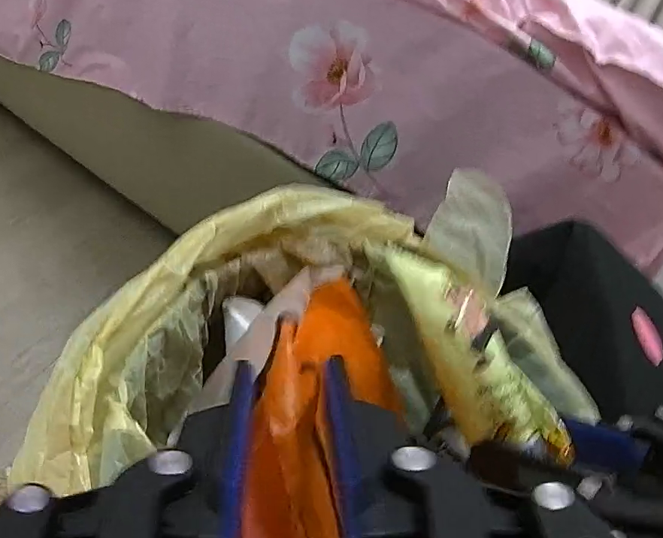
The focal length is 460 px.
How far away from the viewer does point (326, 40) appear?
498mm

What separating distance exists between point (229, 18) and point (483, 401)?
1.801 feet

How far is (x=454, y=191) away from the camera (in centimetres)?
23.1

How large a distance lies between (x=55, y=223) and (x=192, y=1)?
0.472 metres

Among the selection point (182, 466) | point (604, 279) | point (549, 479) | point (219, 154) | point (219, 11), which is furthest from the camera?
point (219, 154)

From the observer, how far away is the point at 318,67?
1.706 feet

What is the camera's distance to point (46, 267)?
26.46 inches

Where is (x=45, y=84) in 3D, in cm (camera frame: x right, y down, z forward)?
(-53.7, -35.6, 70.7)

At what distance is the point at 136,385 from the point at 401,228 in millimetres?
128

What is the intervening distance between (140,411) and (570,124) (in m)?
0.495

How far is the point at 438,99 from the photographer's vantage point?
19.25 inches

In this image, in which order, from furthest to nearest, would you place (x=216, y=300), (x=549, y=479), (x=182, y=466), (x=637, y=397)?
1. (x=637, y=397)
2. (x=216, y=300)
3. (x=549, y=479)
4. (x=182, y=466)

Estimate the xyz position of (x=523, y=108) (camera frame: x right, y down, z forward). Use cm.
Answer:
(21.4, -17.4, 45.6)

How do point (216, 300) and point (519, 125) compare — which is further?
point (519, 125)

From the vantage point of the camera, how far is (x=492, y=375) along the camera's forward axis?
0.525 feet

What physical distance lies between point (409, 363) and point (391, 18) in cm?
41.6

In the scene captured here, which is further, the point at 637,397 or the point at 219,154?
the point at 219,154

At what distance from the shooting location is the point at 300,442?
0.116 m

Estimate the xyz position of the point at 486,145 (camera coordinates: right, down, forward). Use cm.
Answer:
(17.9, -13.9, 49.5)

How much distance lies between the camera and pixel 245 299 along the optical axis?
172mm

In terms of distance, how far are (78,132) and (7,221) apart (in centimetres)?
21.3

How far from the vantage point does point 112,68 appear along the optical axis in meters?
0.625

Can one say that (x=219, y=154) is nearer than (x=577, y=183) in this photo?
No
